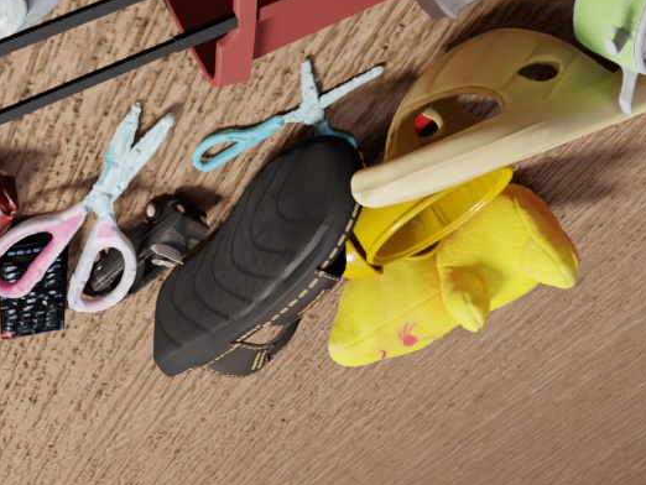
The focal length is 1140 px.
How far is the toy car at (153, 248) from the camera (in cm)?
74.4
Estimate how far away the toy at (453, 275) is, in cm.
85.6
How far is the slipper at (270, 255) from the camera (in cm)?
74.2
